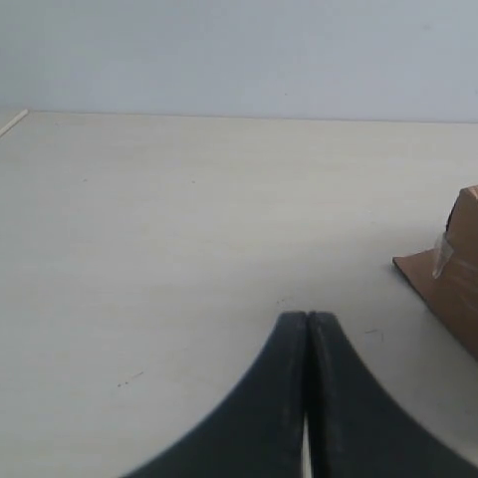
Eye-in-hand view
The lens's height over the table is 10.5 inches.
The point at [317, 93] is 1.5 inches above the table.
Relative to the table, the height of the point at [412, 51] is 3.8 inches.
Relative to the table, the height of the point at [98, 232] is 0.0 inches.
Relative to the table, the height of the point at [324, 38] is 4.3 inches.
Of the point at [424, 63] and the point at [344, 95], the point at [344, 95] is lower.
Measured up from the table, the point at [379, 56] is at 3.5 inches.
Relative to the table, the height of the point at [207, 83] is 1.8 inches.
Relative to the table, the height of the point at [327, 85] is 1.9 inches.
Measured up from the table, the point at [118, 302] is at 0.0 inches.
